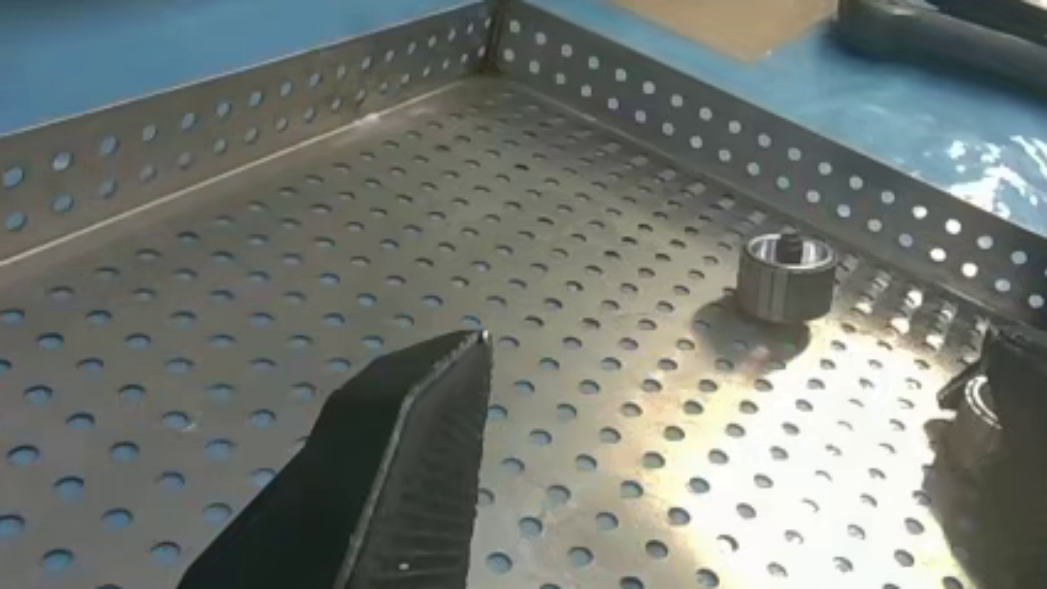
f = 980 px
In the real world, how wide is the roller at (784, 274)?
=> 3.5 centimetres
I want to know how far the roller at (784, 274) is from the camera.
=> 34.4 centimetres
